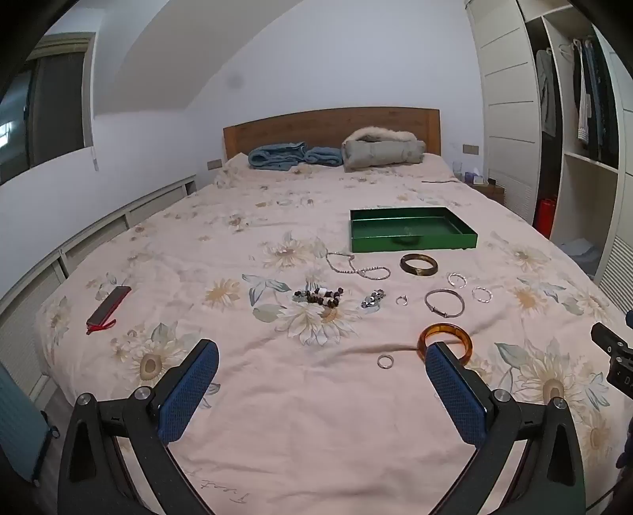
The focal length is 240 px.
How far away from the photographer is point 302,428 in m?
0.21

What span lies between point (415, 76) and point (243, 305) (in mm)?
2121

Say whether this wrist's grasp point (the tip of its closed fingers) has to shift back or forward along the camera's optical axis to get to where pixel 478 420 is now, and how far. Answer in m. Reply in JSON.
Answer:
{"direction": "back", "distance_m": 0.075}

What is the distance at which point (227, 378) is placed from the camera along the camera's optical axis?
266mm

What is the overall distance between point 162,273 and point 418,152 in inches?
59.75

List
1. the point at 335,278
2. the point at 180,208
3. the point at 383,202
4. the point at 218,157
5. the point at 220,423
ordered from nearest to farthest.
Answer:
the point at 220,423 → the point at 335,278 → the point at 383,202 → the point at 180,208 → the point at 218,157

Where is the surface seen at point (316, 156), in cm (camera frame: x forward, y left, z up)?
(156.3, 3.9, 78.4)

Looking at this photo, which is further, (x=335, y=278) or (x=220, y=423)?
(x=335, y=278)

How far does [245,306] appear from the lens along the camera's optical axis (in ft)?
1.26

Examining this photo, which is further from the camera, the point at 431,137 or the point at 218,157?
the point at 218,157

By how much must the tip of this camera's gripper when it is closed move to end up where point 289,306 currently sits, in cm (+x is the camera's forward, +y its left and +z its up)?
(25.1, 5.1, -2.3)

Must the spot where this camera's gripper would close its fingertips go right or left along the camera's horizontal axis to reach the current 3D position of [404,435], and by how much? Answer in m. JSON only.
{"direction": "right", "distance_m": 0.082}

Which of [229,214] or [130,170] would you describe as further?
[130,170]

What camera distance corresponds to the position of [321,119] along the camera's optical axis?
1.70 metres

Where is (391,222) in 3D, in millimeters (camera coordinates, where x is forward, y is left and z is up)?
(665, -199, 134)

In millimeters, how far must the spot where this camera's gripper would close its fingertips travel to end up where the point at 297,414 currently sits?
158

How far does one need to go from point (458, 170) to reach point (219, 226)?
5.919ft

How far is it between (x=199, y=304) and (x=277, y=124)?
1.87 metres

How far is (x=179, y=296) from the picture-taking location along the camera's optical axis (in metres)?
0.43

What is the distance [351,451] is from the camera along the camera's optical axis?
0.617 ft

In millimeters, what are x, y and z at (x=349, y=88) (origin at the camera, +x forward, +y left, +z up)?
(1558, -221, 1453)

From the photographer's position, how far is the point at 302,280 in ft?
1.46

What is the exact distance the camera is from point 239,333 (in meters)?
0.33

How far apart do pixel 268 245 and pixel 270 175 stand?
3.755 ft

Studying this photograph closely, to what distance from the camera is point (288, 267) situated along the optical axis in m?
0.49

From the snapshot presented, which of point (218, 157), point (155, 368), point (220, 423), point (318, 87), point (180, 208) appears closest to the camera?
point (220, 423)

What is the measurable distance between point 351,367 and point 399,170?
137.2 centimetres
